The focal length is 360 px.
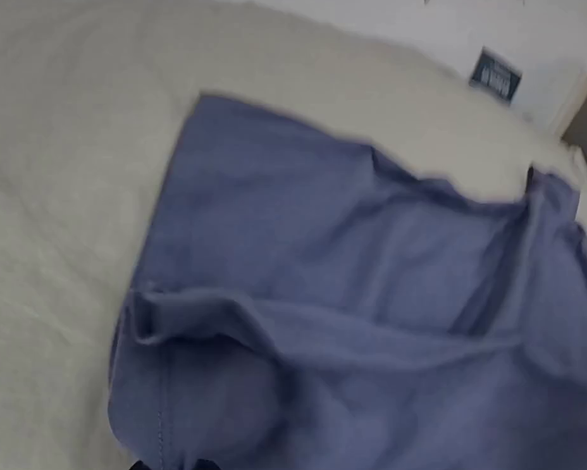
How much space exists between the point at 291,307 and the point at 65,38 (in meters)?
0.445

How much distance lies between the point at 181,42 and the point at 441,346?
1.424 ft

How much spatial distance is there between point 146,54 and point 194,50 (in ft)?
0.207

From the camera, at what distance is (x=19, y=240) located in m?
0.159

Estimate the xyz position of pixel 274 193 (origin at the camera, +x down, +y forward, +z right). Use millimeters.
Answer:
(-28, 243, -12)

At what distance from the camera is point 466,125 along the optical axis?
550 millimetres

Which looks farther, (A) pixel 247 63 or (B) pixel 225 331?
(A) pixel 247 63

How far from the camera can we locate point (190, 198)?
218 millimetres

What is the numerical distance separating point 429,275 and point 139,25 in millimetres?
484

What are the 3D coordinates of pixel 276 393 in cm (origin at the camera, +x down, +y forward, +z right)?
(7.1, 15.3, -0.5)

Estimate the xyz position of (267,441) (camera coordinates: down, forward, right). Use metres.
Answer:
(0.088, 0.139, -0.007)

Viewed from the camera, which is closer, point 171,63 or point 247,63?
point 171,63

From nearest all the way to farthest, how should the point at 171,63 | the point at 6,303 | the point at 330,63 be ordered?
the point at 6,303, the point at 171,63, the point at 330,63

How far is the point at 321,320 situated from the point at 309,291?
0.021 metres

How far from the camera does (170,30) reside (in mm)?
446

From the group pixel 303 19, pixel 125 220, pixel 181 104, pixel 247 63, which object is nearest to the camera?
pixel 125 220

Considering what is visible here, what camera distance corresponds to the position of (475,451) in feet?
0.581

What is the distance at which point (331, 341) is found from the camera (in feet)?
0.583

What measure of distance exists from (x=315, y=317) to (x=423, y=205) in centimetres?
17.1

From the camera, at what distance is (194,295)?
159 millimetres

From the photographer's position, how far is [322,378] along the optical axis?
6.54 inches

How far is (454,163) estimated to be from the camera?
0.416 meters
